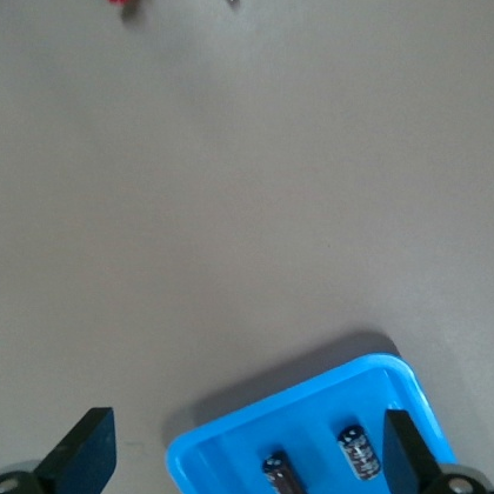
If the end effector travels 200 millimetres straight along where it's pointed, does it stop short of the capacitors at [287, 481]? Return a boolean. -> True
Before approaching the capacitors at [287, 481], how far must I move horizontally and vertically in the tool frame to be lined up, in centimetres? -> 2 centimetres right / 18 centimetres down
